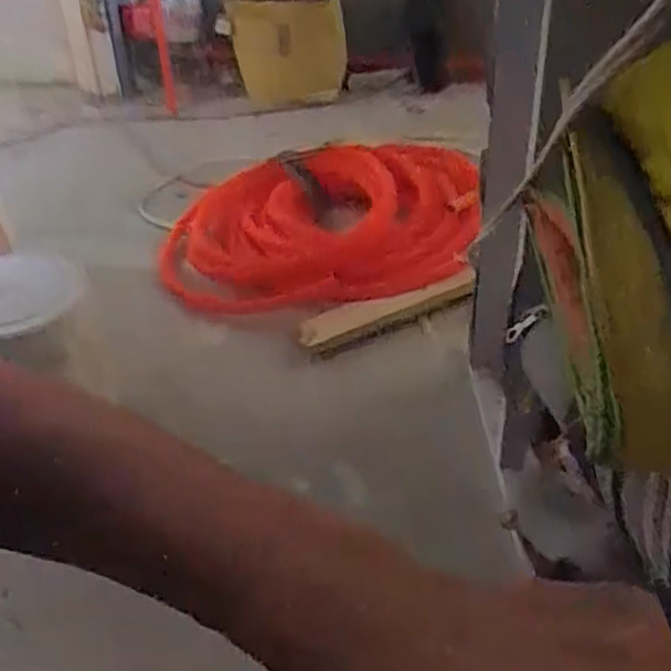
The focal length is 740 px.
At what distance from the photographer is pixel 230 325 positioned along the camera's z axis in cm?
101.8

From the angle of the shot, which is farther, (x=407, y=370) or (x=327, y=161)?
(x=327, y=161)

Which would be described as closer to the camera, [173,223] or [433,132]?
[173,223]

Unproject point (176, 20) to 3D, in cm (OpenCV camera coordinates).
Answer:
(-31.9, -62.9, 149.0)

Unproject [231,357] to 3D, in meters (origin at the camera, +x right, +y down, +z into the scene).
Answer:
(-0.142, 0.029, 1.016)

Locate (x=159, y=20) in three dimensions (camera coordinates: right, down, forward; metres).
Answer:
(-0.338, -0.605, 1.432)

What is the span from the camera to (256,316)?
39.41 inches

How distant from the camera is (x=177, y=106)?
1.694 metres

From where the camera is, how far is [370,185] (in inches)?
46.84

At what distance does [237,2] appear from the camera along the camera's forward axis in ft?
4.639

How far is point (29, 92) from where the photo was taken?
70.01 inches

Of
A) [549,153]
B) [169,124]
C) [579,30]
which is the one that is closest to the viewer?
[549,153]

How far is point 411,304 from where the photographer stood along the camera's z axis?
1.032 metres

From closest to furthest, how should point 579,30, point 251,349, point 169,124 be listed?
1. point 579,30
2. point 251,349
3. point 169,124

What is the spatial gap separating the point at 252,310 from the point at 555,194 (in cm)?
51.1

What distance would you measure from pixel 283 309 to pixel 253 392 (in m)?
0.120

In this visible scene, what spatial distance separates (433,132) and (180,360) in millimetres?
869

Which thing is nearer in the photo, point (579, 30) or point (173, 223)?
point (579, 30)

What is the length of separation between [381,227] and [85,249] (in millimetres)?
528

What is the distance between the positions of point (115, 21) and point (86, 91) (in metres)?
0.253

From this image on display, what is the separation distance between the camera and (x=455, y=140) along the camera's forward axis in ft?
5.329

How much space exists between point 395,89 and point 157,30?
490 mm

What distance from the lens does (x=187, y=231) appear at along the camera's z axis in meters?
1.249
